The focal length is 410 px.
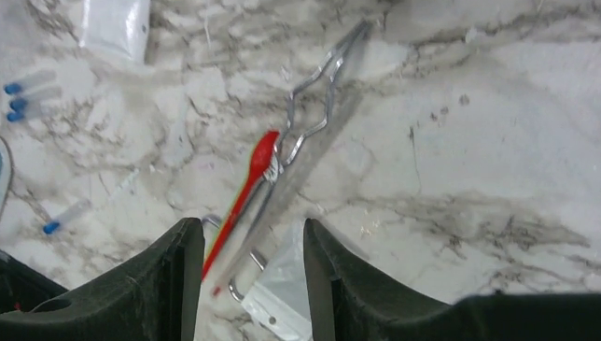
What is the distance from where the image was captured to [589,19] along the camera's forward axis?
218 mm

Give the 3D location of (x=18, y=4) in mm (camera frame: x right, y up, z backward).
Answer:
(-317, 187, -427)

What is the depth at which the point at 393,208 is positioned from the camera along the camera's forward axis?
0.898 ft

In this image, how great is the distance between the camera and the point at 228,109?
0.321 meters

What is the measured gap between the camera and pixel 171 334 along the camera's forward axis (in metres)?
0.105

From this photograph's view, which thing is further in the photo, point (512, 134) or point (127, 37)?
point (127, 37)

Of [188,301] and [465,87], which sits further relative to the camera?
[465,87]

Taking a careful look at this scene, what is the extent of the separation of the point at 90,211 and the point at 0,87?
20.9 centimetres

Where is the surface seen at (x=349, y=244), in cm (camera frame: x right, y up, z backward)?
(3.4, -5.2, -29.1)

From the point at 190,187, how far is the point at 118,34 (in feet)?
0.513

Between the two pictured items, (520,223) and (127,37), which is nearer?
(520,223)

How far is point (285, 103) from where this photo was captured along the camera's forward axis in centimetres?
29.9

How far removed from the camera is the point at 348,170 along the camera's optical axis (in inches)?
11.19

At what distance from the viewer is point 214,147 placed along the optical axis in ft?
1.090

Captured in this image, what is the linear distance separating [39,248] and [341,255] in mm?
498

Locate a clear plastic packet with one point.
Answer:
[279,290]

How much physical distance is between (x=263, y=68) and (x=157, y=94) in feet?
0.369

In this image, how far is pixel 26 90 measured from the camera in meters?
0.440
